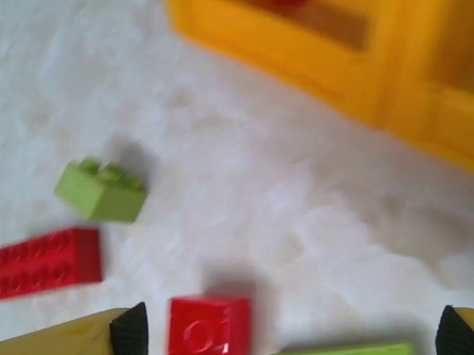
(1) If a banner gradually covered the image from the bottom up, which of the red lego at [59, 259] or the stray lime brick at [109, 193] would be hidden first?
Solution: The red lego
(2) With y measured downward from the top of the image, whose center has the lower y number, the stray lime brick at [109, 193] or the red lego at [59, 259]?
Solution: The stray lime brick
